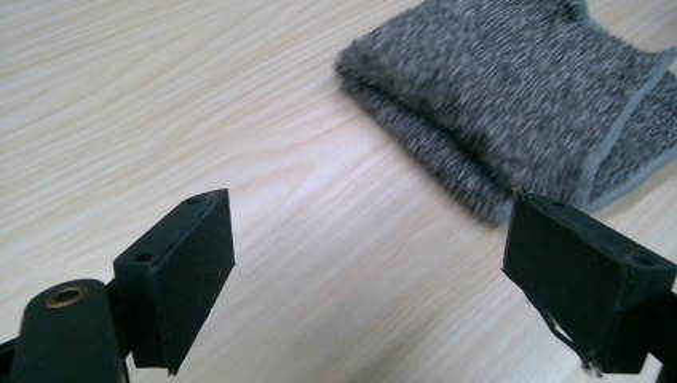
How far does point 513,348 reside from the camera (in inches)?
5.09

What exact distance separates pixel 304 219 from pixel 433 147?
0.074m

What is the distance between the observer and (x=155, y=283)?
0.203 feet

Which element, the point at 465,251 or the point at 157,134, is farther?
the point at 157,134

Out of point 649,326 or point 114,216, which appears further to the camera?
point 114,216

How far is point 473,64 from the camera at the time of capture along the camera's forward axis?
180mm

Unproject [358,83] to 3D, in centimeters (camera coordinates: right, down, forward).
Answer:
(1.1, -6.2, 19.8)

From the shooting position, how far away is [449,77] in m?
0.174

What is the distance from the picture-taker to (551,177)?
0.152 metres

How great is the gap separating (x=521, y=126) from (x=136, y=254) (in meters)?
0.163

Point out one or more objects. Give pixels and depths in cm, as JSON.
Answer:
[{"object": "towel", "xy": [510, 96], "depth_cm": 17.0}]

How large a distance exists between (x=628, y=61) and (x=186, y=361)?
0.258 metres

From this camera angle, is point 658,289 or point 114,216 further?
point 114,216

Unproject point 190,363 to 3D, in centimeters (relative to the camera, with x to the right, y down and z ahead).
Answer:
(-5.5, 6.4, 12.8)

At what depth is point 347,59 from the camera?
19.7 centimetres

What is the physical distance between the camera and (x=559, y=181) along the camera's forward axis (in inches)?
5.95

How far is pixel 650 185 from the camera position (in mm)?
166

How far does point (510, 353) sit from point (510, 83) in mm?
126
